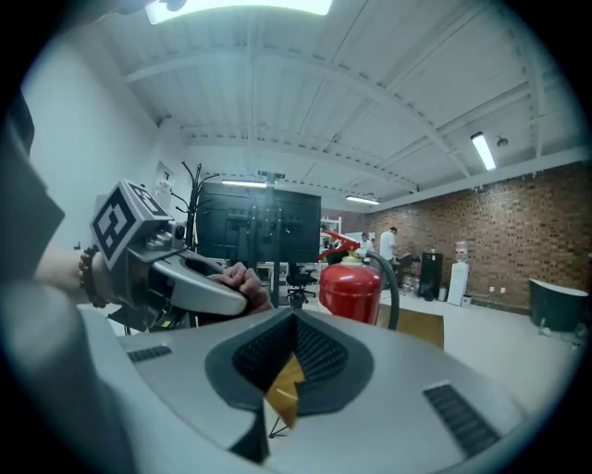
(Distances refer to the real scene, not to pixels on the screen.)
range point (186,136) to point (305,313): 311 cm
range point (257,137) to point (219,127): 65 cm
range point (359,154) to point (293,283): 283 cm
